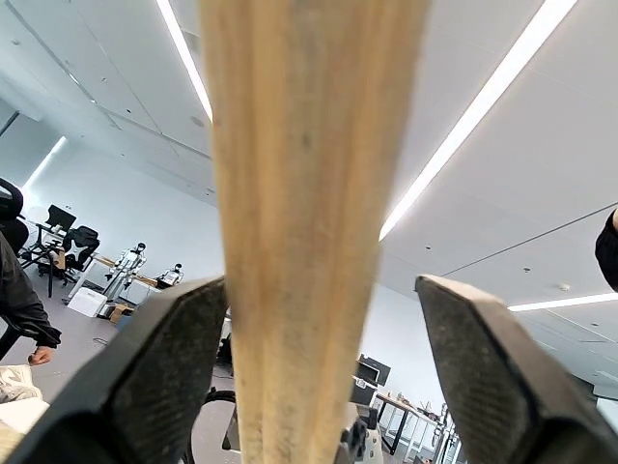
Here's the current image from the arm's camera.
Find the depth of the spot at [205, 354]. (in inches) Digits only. 3.1
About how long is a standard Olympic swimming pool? An Olympic swimming pool is 50 metres long.
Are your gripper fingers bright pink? No, they're dark.
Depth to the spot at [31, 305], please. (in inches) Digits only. 43.5
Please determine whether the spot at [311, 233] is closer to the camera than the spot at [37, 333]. yes
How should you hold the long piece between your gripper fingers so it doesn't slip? Firmly, with even pressure on both sides.
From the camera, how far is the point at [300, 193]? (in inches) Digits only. 2.6
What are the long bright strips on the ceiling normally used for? They are used to light the room.
